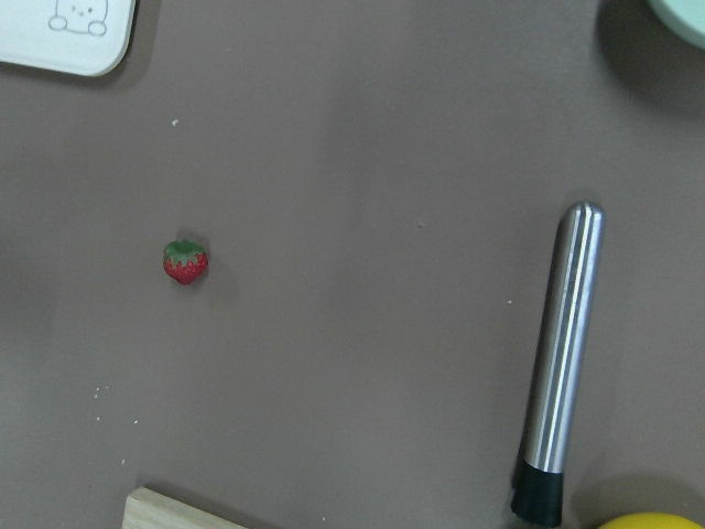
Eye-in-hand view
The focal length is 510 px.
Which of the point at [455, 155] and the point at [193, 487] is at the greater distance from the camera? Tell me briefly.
The point at [193, 487], I'd say.

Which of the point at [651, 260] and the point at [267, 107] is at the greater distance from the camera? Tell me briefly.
The point at [267, 107], I'd say.

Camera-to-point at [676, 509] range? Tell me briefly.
Approximately 325 millimetres.

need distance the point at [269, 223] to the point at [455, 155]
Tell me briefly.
I get 147 millimetres.

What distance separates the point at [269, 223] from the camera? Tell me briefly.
Its depth is about 390 millimetres.

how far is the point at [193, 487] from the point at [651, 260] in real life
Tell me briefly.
About 383 millimetres.

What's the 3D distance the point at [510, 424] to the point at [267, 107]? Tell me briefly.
Straight line: 290 millimetres.

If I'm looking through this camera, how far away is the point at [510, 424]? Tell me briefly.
350 millimetres, roughly.

